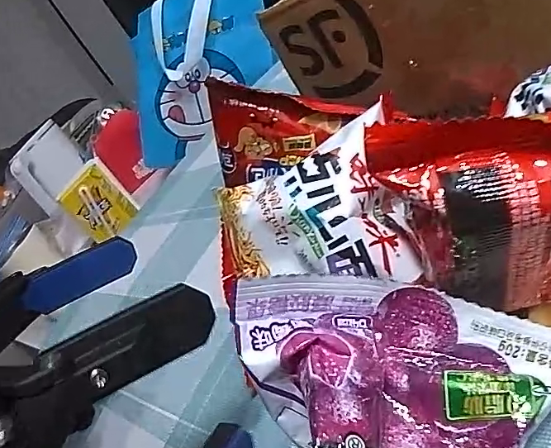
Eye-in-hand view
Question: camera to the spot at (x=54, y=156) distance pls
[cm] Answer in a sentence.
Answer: The spot at (x=54, y=156) lies at roughly 109.0 cm from the camera.

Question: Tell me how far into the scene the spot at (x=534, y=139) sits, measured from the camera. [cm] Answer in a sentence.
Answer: The distance between the lens and the spot at (x=534, y=139) is 11.0 cm.

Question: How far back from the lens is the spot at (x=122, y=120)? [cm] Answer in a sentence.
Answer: The camera is separated from the spot at (x=122, y=120) by 97.7 cm.

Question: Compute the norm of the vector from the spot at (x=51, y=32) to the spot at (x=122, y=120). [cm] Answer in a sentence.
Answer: In the real scene, the spot at (x=51, y=32) and the spot at (x=122, y=120) are separated by 295.7 cm, point to point.

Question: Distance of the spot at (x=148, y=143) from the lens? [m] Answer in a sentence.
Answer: Along the camera's viewing axis, the spot at (x=148, y=143) is 0.836 m out.

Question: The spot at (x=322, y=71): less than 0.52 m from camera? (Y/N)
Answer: Y

